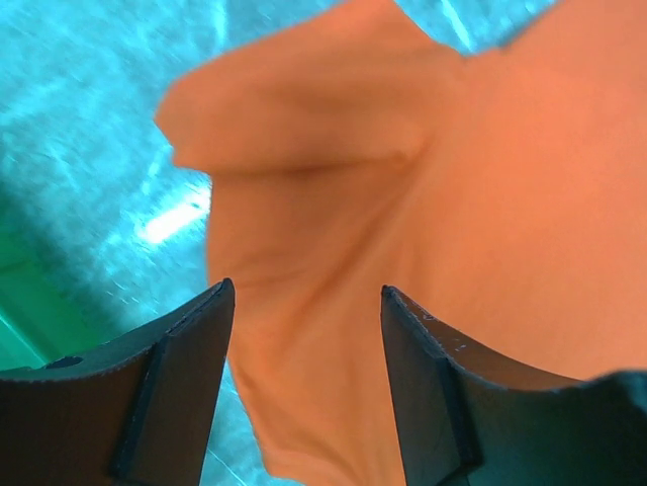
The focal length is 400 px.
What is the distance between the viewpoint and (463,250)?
0.848ft

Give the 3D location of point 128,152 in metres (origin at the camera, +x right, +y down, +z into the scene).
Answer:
(-0.109, -0.052, 0.221)

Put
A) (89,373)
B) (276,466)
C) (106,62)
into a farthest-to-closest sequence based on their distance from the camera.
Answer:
(276,466)
(106,62)
(89,373)

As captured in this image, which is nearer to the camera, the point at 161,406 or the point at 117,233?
the point at 161,406

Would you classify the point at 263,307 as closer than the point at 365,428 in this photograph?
Yes

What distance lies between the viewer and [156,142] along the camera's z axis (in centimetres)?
22.3

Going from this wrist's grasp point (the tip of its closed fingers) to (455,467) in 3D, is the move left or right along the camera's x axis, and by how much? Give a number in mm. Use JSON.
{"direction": "right", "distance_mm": 30}

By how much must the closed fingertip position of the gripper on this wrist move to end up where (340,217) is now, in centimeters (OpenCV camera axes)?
(1.7, -3.5, 9.4)

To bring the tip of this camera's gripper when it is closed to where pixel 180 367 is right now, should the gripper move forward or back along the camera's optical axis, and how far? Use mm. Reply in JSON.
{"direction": "back", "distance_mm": 54}

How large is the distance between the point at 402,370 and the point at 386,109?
16.2 centimetres

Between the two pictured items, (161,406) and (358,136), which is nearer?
(161,406)

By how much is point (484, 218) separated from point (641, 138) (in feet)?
0.393

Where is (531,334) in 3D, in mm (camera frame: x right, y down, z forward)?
(149, 63, 280)

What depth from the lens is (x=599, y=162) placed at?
0.260 meters

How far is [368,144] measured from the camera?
0.229 metres

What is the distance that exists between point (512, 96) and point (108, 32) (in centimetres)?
23.4

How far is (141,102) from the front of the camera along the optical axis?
21.7 cm

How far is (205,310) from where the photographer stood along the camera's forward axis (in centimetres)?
11.4

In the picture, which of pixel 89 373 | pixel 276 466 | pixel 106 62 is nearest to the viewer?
pixel 89 373

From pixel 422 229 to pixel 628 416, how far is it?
0.729 ft

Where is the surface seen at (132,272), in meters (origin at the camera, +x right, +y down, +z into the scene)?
(-0.113, 0.016, 0.235)

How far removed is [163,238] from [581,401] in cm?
22.9

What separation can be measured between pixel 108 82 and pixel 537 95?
0.252m

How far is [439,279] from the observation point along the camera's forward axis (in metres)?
0.261

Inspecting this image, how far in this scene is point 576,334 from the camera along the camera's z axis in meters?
0.286

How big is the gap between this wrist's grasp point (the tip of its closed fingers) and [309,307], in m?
0.106

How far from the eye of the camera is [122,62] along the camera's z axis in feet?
0.693
